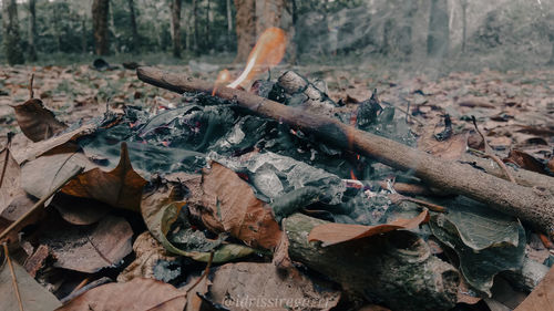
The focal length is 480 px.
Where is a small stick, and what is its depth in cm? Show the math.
Position in the image: (492, 153)
Edges: (471, 116), (514, 183)
Size in pixels = sqrt((514 - 471)^2 + (183 - 116)^2) = 80 px
Actual size ≈ 7.9 cm
Distance from the camera = focal length * actual size / size in pixels = 480 * 7.9 / 80 = 47.4 cm
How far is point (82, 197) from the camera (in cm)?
38.1
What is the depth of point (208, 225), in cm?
37.7
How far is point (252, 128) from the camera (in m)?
0.48
